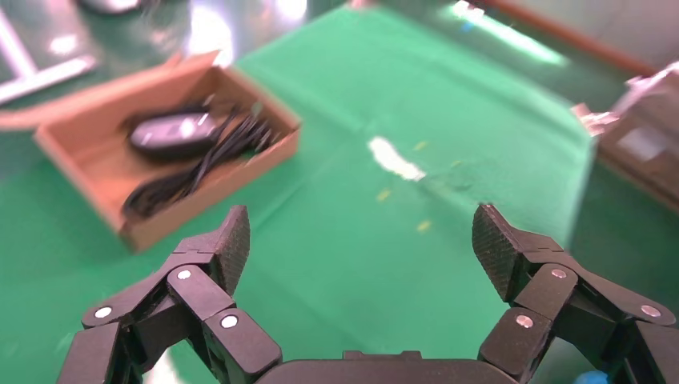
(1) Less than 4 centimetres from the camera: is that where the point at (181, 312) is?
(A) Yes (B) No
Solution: B
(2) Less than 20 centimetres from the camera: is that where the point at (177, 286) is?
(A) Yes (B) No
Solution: A
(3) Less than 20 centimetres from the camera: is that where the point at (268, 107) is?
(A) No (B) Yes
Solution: A
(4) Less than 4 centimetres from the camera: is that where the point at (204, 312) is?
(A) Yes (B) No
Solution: B
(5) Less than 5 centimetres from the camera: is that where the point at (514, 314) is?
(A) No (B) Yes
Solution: A
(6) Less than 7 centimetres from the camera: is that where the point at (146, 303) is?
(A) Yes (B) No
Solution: B
